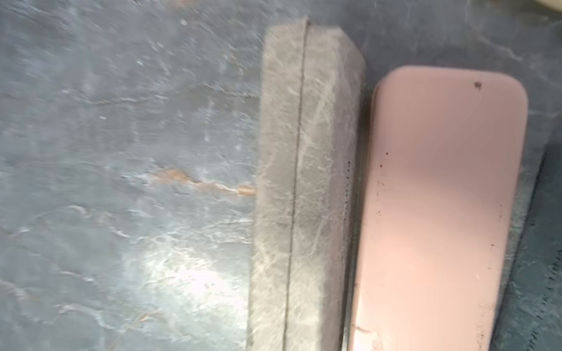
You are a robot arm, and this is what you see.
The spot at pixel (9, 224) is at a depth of 23.6 cm.
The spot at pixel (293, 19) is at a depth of 19.9 cm.
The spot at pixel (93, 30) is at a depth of 21.8 cm.
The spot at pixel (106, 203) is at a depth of 22.4 cm.
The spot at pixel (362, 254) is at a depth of 17.2 cm.
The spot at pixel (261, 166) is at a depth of 14.1 cm.
